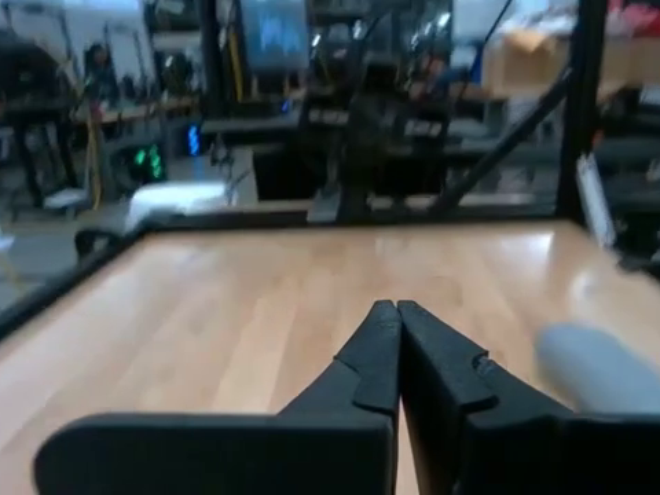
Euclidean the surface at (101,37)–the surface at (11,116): 1.13 metres
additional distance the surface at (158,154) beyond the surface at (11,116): 0.66 metres
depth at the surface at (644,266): 0.56 metres
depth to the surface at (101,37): 4.54 metres
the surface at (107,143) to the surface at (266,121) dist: 4.15 metres
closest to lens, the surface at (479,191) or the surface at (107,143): The surface at (479,191)
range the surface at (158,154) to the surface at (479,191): 4.75 metres
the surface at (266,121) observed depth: 1.22 metres
